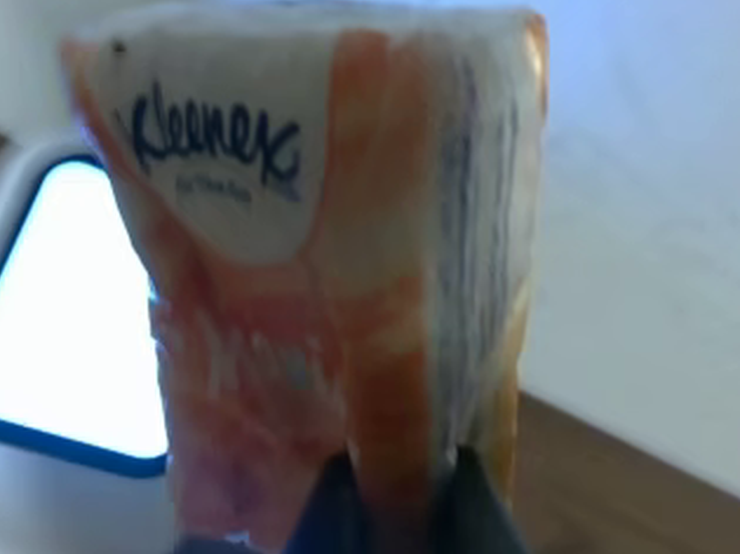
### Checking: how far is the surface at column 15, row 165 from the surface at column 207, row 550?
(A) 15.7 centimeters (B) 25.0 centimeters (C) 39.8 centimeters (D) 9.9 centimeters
(A)

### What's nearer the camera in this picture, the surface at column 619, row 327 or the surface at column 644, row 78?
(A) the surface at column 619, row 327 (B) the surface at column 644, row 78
(B)

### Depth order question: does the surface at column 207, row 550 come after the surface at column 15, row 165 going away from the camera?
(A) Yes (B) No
(A)

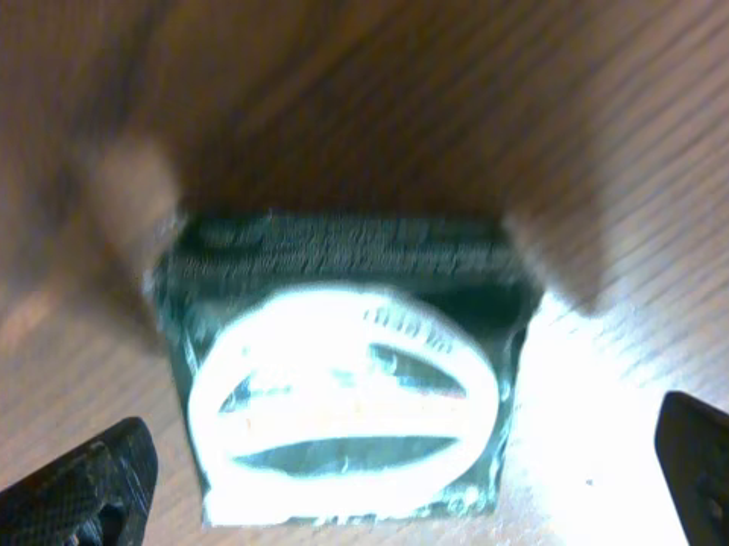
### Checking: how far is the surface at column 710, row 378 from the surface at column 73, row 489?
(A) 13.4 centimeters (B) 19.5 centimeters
(A)

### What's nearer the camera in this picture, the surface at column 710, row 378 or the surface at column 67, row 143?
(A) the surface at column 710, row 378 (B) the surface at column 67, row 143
(B)

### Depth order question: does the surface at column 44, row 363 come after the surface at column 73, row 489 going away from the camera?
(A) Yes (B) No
(A)

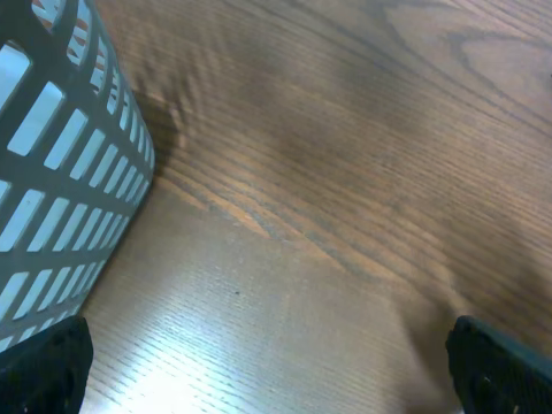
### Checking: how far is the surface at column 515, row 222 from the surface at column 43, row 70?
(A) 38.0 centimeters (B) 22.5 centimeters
(A)

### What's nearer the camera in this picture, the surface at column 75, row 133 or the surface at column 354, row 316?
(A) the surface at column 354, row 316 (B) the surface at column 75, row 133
(B)

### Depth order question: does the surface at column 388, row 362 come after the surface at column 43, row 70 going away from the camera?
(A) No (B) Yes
(B)

